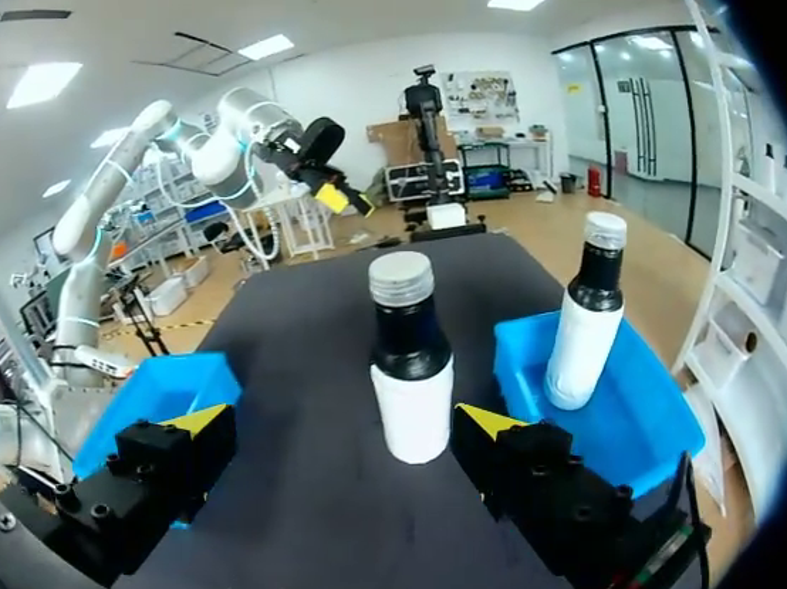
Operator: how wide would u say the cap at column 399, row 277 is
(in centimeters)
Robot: Looks like 3.8 centimeters.
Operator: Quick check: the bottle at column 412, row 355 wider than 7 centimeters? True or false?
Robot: False
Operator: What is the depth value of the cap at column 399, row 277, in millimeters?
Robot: Looks like 174 millimeters.
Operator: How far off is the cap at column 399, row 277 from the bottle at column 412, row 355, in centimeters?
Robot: 5.6 centimeters or so.
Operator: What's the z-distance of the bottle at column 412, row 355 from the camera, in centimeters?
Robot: It's roughly 19.7 centimeters from the lens.
